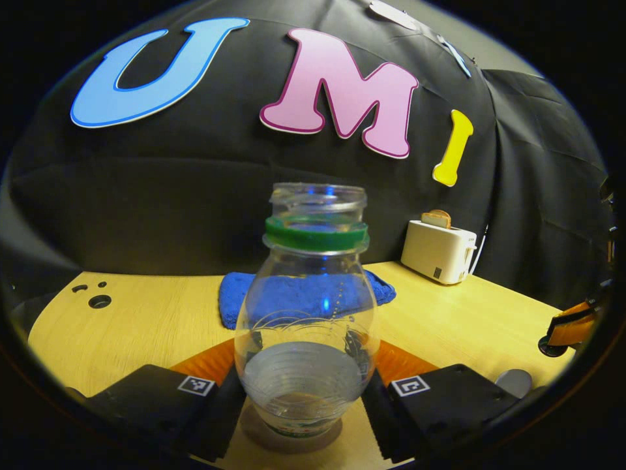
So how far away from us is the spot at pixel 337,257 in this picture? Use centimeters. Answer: 8.4 centimeters
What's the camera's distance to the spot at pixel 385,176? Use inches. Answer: 16.0 inches
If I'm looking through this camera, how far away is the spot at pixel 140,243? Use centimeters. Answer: 27.1 centimeters
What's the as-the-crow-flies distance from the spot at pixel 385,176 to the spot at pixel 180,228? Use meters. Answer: 0.412 meters
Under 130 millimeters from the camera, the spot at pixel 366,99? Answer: no
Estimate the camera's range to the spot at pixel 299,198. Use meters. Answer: 0.083 meters
